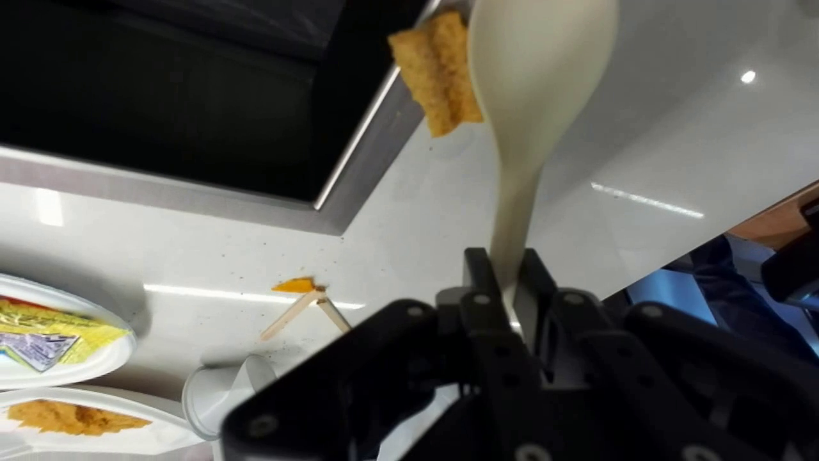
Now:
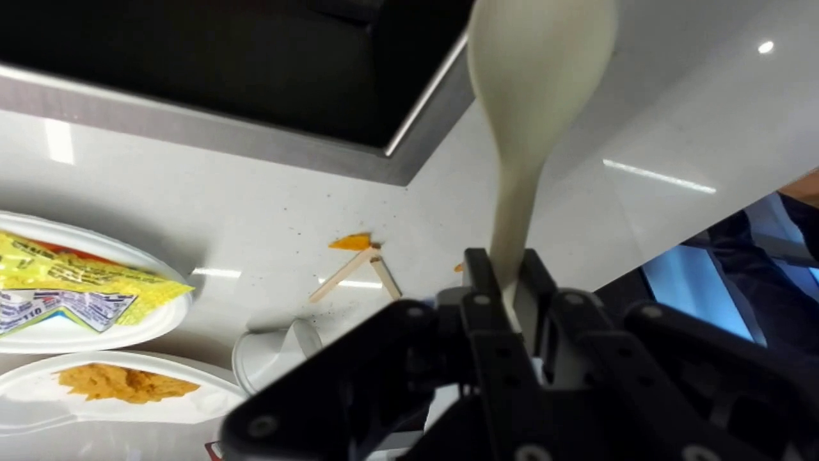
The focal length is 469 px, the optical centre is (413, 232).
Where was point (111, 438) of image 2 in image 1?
out of view
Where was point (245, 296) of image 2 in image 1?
[194, 334]
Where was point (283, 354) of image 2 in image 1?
[234, 391]
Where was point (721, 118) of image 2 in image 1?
[642, 177]
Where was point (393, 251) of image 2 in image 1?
[338, 294]
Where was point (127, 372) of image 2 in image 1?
[76, 407]
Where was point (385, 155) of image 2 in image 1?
[315, 208]
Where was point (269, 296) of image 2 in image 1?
[219, 334]
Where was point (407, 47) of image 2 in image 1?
[322, 115]
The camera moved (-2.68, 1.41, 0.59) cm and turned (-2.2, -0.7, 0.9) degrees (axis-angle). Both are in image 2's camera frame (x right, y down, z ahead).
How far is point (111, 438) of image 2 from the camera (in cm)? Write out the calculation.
Match in image 1: out of view, so can't triangulate
Depth ≈ 50.9 cm
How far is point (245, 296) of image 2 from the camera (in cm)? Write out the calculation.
Match in image 1: (194, 334)
Lens distortion: small
Without the rotation = (194, 334) rotated by (2.2, 0.7, -0.9) degrees = (204, 318)
Disparity in x = 204 - 245 = -41 px
Pixels from centre = 204 - 413 = -209 px
Depth = (focal length * move right - pixels from centre * move ahead) / disparity = (469 * (-2.68) - (-209) * 0.59) / (-41) = (-1256.92 - (-123.31)) / (-41) = -1133.61 / (-41) = 27.6 cm
